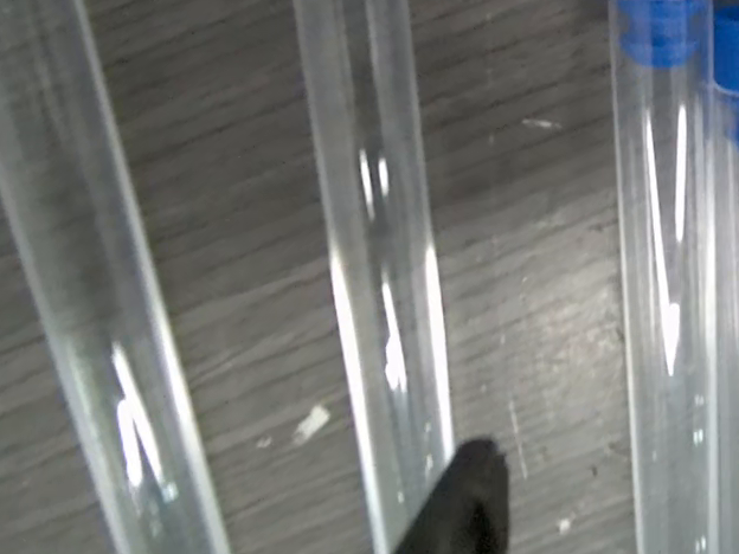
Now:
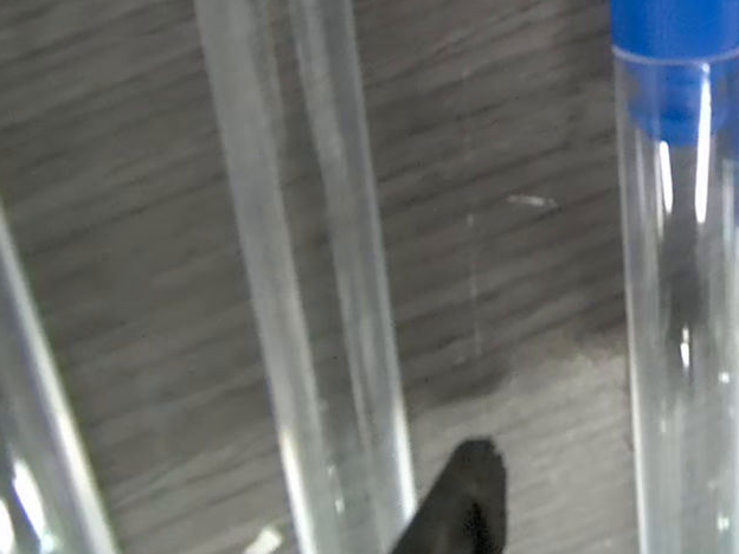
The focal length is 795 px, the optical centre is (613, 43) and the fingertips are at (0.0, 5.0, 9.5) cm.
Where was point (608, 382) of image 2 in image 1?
[603, 278]
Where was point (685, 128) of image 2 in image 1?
[664, 52]
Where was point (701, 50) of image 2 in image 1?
out of view
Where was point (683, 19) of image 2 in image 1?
out of view
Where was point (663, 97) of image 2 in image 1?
[647, 27]
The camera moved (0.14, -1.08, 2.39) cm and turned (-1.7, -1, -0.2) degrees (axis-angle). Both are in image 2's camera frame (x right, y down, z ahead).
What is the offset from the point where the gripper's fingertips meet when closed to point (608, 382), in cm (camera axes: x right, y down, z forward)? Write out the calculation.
In image 1: (603, 278)
Lens distortion: small
Corrected for the turn = (603, 278) rotated by (1.7, 1, 0.2) degrees = (616, 253)
Disparity in y = 253 − 382 = -129 px
Pixels from centre = 253 − 43 = 210 px
Depth = (focal length × move down − pixels from centre × move ahead) / disparity = (795 × (-1.08) − 210 × 2.39) / (-129) = (-858.6 − 501.9) / (-129) = -1360.5 / (-129) = 10.5 cm
Right of the camera ≈ -0.1 cm
Down from the camera ≈ 4.2 cm
Offset = (right, down, depth) − fingertips = (-0.1, 4.2, 10.5) − (0.0, 5.0, 9.5) = (-0.1, -0.8, 1.0) cm
Is that point where the fingertips would close? maybe
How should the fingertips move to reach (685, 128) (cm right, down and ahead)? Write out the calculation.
In image 1: (664, 52)
Lens distortion: small
Corrected for the turn = (664, 52) rotated by (1.7, 1, 0.2) degrees = (678, 29)
Disparity in y = 29 − 128 = -99 px
Pixels from centre = 29 − 43 = -14 px
Depth = (focal length × move down − pixels from centre × move ahead) / disparity = (795 × (-1.08) − (-14) × 2.39) / (-99) = (-858.6 − (-33.46)) / (-99) = -825.14 / (-99) = 8.3 cm
Right of the camera = (x − centre x) × depth / focal length = (685 − 613) × 8.3 / 795 = 0.8 cm
Down from the camera = (y − centre y) × depth / focal length = (128 − 43) × 8.3 / 795 = 0.9 cm
Offset = (right, down, depth) − fingertips = (0.8, 0.9, 8.3) − (0.0, 5.0, 9.5) = (0.8, -4.1, -1.2) cm
Is that point where the fingertips would close? no
